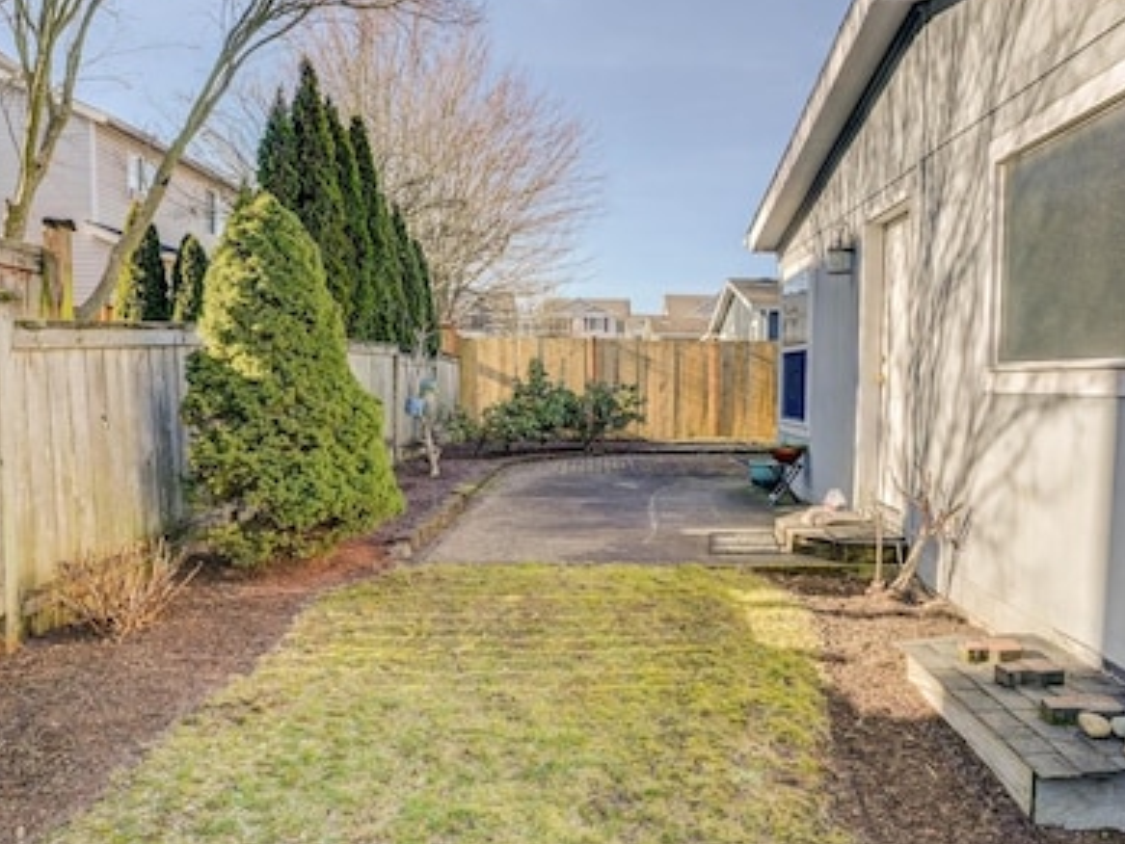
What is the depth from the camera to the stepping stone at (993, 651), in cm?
354.3
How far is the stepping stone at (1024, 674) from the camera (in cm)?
325.5
